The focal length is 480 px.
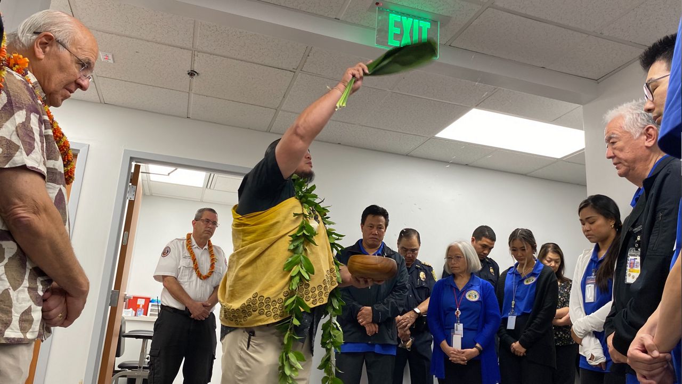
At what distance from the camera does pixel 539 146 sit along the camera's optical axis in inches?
197

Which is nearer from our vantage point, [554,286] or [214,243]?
[554,286]

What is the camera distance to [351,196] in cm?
513

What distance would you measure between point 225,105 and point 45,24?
318 cm

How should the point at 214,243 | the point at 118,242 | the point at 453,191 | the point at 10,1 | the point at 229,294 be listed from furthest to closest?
the point at 214,243 > the point at 453,191 > the point at 118,242 > the point at 10,1 > the point at 229,294

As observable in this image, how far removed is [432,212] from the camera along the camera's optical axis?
212 inches

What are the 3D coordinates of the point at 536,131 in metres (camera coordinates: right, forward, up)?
(1.90, 4.69, 0.59)

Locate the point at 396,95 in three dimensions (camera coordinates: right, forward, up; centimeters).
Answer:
(47, 409, 82)

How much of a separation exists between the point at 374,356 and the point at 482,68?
7.41 feet

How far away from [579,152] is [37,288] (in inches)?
203

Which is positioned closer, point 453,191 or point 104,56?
point 104,56

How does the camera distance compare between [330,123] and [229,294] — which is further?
[330,123]

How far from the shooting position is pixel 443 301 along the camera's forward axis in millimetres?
3693

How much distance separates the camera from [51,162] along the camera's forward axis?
1152mm

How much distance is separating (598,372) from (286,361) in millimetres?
1693

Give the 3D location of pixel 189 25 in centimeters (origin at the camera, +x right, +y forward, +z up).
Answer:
(-103, 327, 113)

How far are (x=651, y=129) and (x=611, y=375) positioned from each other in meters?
1.02

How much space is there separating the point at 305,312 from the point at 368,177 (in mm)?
3645

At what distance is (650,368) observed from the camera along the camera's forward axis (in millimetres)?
1140

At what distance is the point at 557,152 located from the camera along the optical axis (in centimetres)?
513

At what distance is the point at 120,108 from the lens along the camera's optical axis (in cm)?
461

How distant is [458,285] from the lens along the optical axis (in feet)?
12.2

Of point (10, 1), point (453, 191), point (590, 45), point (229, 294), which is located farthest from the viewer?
point (453, 191)
